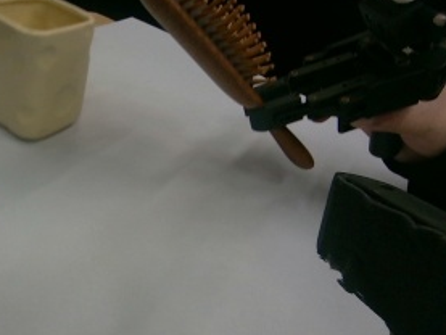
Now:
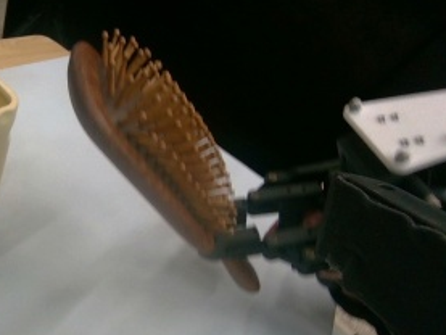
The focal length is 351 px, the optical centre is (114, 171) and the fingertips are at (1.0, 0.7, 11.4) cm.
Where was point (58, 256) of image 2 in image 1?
[137, 157]
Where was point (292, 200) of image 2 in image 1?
[328, 68]
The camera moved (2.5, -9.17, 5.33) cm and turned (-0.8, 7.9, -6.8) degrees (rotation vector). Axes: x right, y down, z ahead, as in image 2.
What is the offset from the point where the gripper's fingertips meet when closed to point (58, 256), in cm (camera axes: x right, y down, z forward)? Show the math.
Match in image 1: (137, 157)
Lens distortion: small
Without the rotation = (137, 157) rotated by (0.8, -7.9, 6.8) degrees = (90, 152)
Parallax in y = 152 - 256 = -104 px
Pixels from centre = 152 - 171 = -19 px
Depth = (focal length * move down - pixels from centre * move ahead) / parallax = (351 * (-9.17) - (-19) * 5.33) / (-104) = (-3218.67 - (-101.27)) / (-104) = -3117.4 / (-104) = 30.0 cm
Right of the camera = (x - centre x) * depth / focal length = (58 - 114) * 30.0 / 351 = -4.8 cm
Down from the camera = (y - centre y) * depth / focal length = (256 - 171) * 30.0 / 351 = 7.3 cm
Offset = (right, down, depth) - fingertips = (-4.8, 7.3, 30.0) - (1.0, 0.7, 11.4) = (-5.8, 6.6, 18.6) cm
Would the fingertips close on that exact spot? no
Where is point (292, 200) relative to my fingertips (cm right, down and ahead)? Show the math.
Match in image 1: (328, 68)
Lens distortion: small
Without the rotation = (328, 68) rotated by (0.8, -7.9, 6.8) degrees = (277, 92)
Parallax in y = 92 - 200 = -108 px
Pixels from centre = 92 - 171 = -79 px
Depth = (focal length * move down - pixels from centre * move ahead) / parallax = (351 * (-9.17) - (-79) * 5.33) / (-108) = (-3218.67 - (-421.07)) / (-108) = -2797.6 / (-108) = 25.9 cm
Right of the camera = (x - centre x) * depth / focal length = (292 - 114) * 25.9 / 351 = 13.1 cm
Down from the camera = (y - centre y) * depth / focal length = (200 - 171) * 25.9 / 351 = 2.1 cm
Offset = (right, down, depth) - fingertips = (13.1, 2.1, 25.9) - (1.0, 0.7, 11.4) = (12.1, 1.4, 14.5) cm
Would the fingertips close on that exact spot? no
